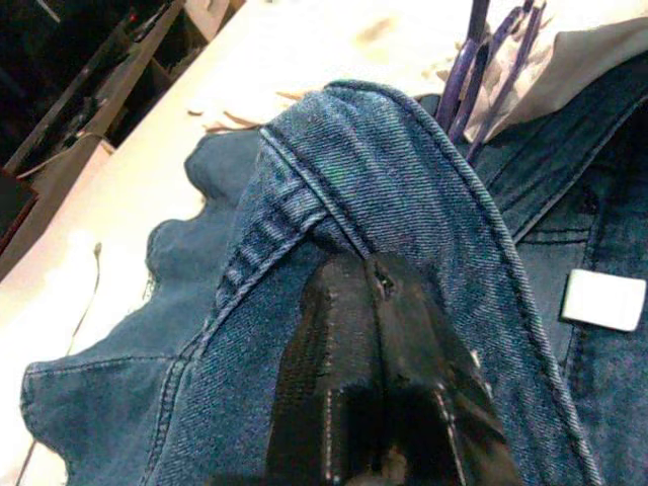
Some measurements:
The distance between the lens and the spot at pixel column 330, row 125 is 103 mm.
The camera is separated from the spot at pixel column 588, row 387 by 148 mm.
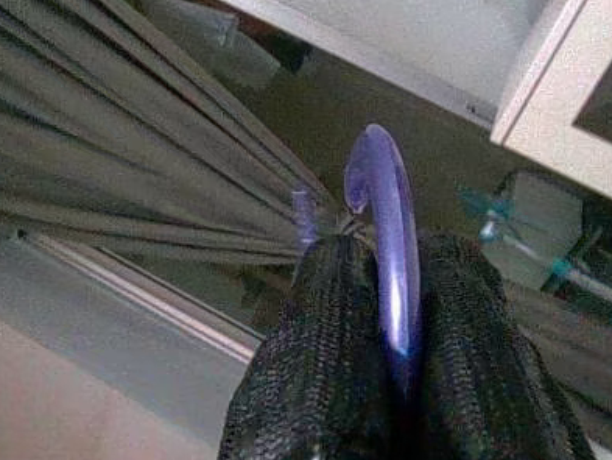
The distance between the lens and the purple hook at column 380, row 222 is 77 mm.
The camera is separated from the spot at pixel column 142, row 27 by 1274 mm.
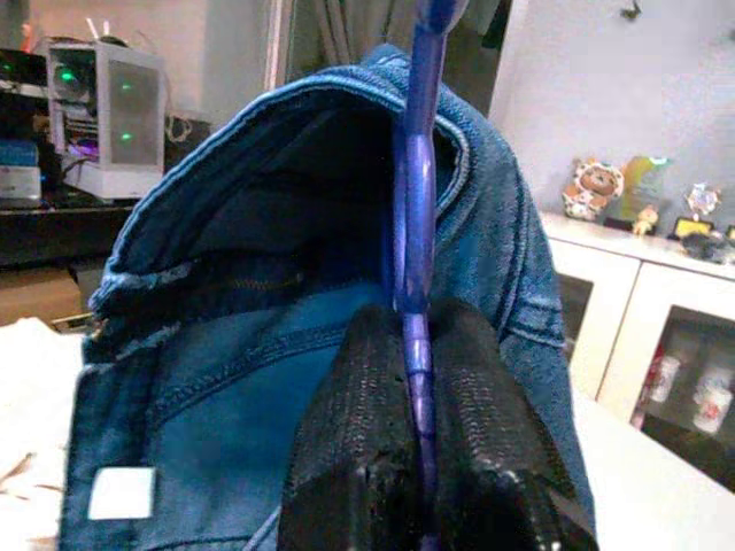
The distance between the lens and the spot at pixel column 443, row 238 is 110 mm.
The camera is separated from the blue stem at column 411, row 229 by 85 mm.
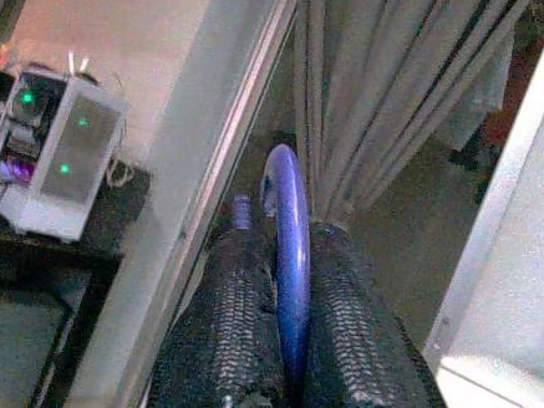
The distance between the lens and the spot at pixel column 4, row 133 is 1409 mm.
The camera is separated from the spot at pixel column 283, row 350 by 69 mm.
